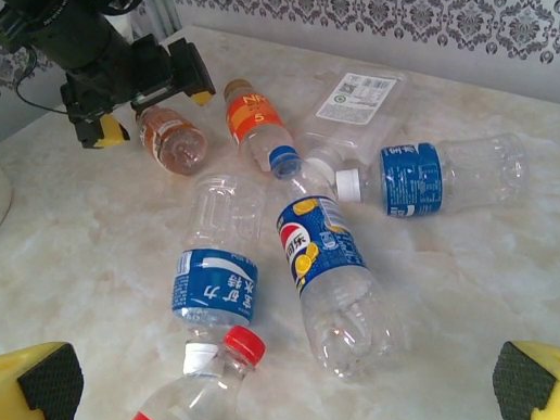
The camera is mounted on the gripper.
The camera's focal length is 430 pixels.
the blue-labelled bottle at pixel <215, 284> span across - 0.063m
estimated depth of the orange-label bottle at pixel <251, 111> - 0.459m
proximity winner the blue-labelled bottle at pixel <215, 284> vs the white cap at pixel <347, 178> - The blue-labelled bottle
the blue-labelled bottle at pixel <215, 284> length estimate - 0.149m
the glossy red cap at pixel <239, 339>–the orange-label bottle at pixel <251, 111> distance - 0.252m
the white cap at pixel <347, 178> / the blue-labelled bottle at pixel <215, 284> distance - 0.152m
